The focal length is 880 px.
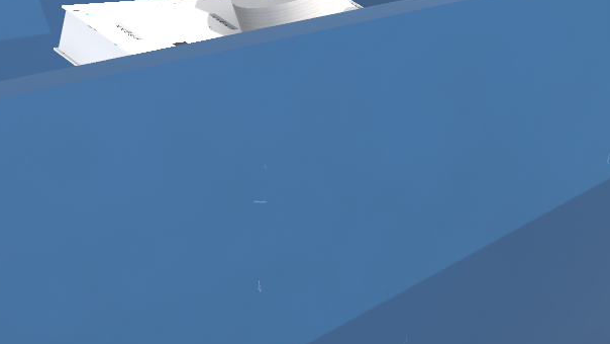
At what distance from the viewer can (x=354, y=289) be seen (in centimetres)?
30.8

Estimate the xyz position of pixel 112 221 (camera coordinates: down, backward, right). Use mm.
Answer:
(14, -245, -53)

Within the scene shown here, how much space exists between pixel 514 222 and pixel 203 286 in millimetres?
134

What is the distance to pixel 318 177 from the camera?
27.7cm

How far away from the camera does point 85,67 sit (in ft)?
0.757

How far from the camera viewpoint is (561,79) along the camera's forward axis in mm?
319

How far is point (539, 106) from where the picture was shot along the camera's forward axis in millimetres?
319

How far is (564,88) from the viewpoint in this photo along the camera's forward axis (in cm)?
32.2

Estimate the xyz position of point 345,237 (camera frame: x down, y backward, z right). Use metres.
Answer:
(0.022, -0.295, 0.014)

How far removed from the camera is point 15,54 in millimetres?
613

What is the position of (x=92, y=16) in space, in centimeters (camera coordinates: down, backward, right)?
(-8.4, -48.4, -11.5)

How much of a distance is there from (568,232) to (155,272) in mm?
186

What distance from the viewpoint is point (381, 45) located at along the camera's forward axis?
0.268 metres

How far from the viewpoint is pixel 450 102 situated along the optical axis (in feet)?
0.965
